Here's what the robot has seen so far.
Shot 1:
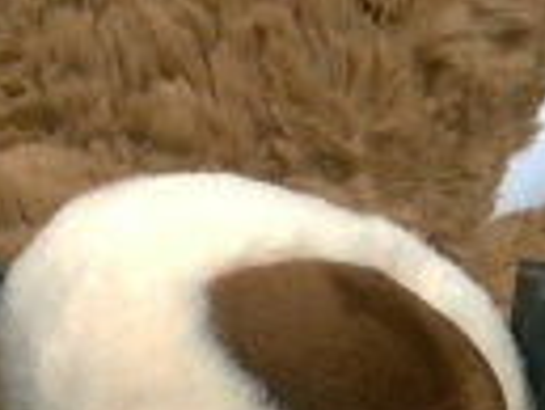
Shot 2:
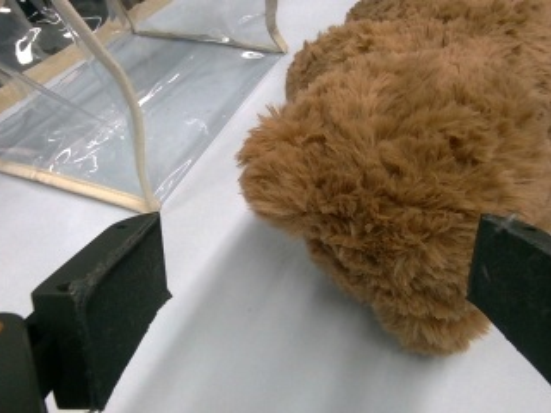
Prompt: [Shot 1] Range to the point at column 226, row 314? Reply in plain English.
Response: Estimated at 0.092 m.

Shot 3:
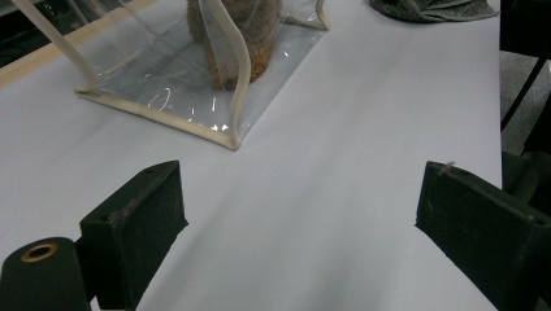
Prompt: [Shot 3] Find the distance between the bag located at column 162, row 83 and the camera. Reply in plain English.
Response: Roughly 0.320 m.

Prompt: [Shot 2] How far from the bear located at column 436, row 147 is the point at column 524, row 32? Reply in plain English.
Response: About 0.120 m apart.

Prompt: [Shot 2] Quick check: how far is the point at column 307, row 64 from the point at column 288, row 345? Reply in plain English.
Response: ~0.178 m

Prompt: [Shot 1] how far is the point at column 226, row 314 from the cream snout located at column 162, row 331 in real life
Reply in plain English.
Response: Roughly 0.007 m in a straight line.

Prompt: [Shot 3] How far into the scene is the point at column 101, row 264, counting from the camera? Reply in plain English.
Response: Depth: 0.065 m.

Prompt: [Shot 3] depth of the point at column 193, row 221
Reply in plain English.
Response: Approximately 0.211 m.

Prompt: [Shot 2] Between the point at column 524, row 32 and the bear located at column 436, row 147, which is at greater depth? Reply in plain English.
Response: The point at column 524, row 32.

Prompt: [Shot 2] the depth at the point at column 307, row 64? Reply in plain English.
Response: Looks like 0.250 m.

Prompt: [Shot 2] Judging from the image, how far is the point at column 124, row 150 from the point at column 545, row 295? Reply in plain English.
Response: Looks like 0.315 m.

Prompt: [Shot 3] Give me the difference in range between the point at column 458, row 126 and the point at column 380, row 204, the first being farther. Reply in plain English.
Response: Depth difference is 0.050 m.

